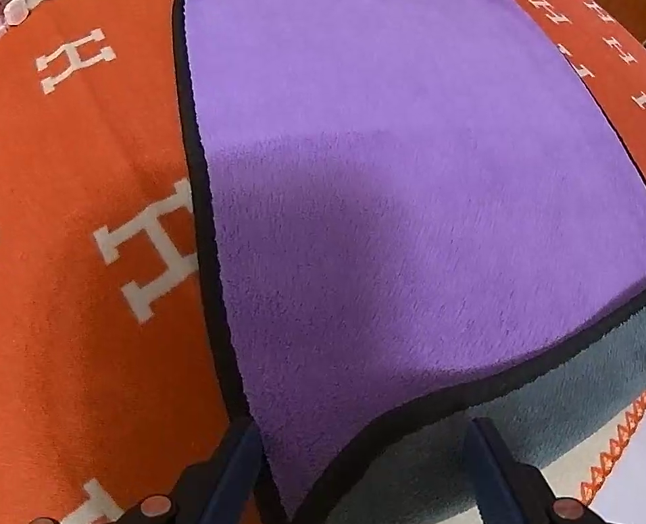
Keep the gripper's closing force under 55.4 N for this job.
### I'm checking: the towel at (394, 187) further than 10 centimetres from the camera?
Yep

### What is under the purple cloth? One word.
Blanket

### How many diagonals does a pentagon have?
A pentagon has five diagonals.

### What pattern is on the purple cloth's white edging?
The edging is plain black.

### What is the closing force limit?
The closing force limit is 55.4 N.

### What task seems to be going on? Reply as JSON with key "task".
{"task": "folding a cloth"}

